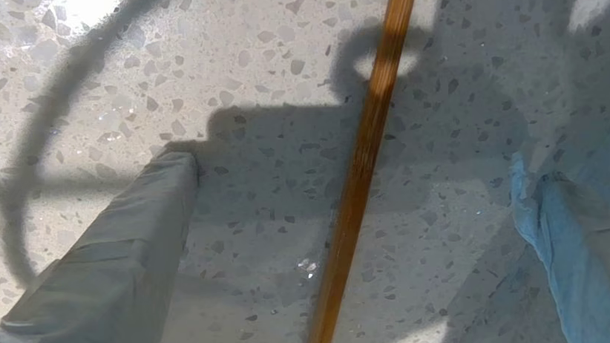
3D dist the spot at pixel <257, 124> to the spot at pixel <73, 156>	5 centimeters.
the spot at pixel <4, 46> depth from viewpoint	11 centimeters.
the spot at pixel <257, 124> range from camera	13 centimeters.
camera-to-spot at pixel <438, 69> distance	12 centimeters.
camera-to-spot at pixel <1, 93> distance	12 centimeters.
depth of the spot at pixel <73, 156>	12 centimeters.
